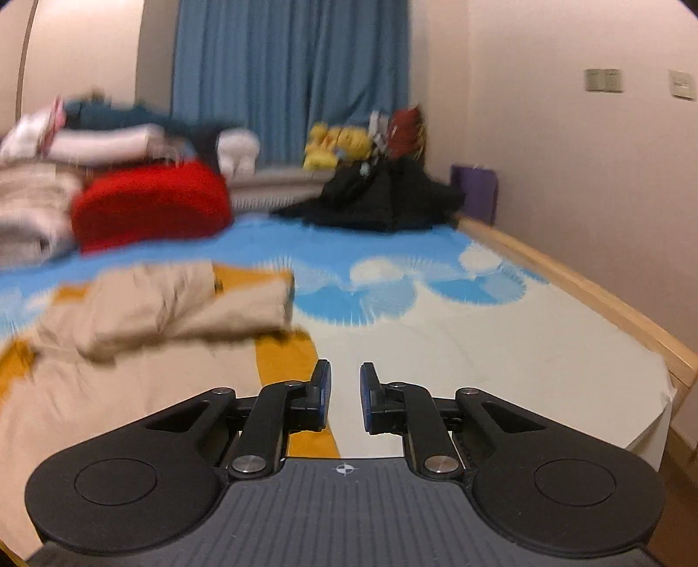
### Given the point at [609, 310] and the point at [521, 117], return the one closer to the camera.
point at [609, 310]

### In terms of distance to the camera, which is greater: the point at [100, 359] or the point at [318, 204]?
point at [318, 204]

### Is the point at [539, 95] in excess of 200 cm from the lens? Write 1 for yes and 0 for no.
0

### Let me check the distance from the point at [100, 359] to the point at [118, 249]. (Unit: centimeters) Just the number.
69.3

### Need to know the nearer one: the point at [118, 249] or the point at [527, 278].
point at [527, 278]

